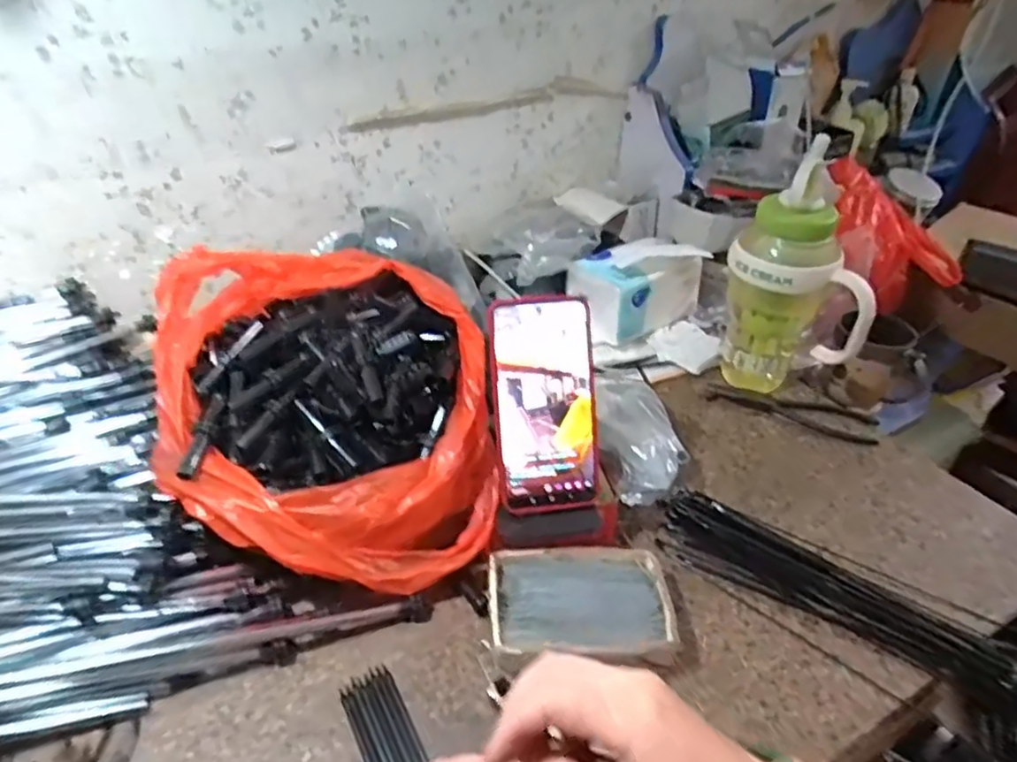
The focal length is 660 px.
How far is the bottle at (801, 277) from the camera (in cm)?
69.2
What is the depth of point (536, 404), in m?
0.501
